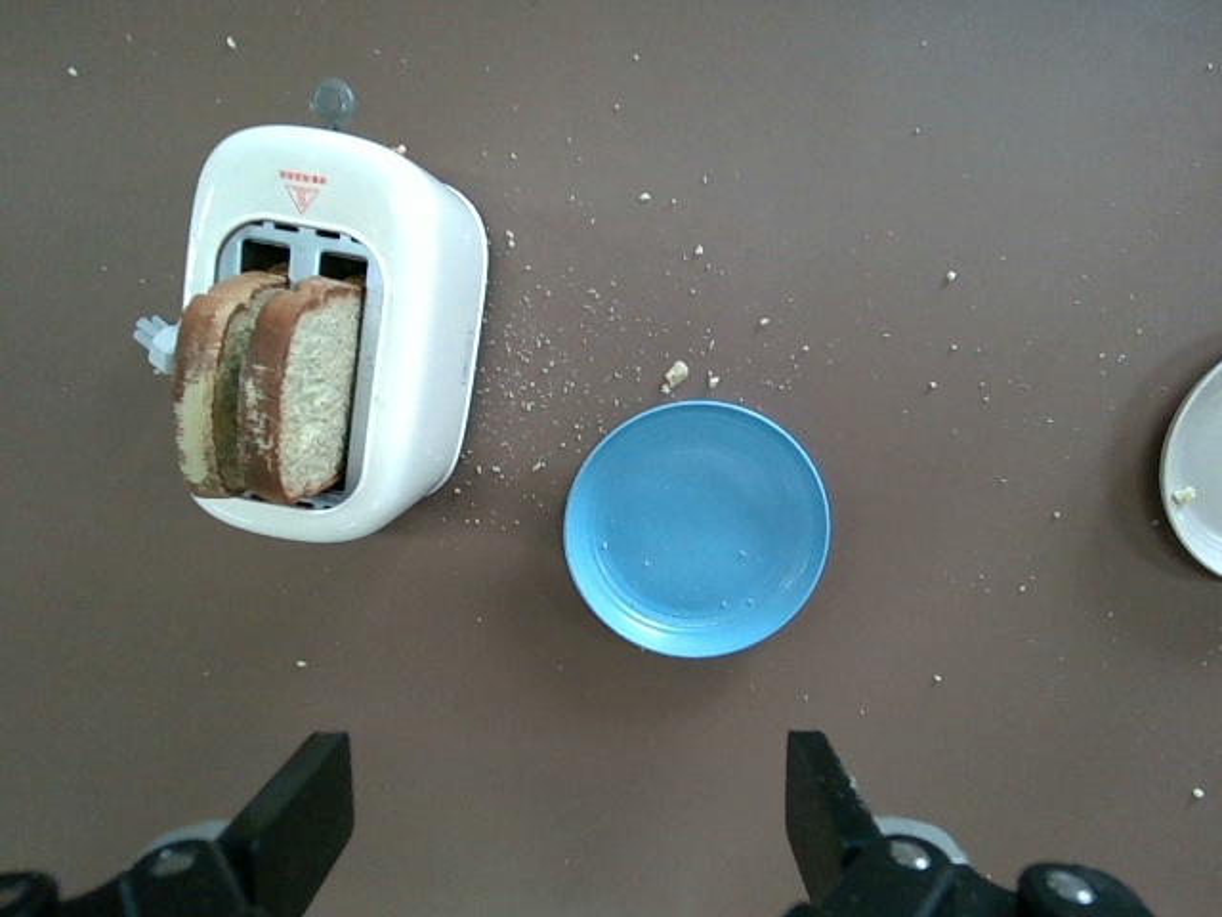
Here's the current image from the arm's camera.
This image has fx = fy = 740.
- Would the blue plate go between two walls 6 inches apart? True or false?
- false
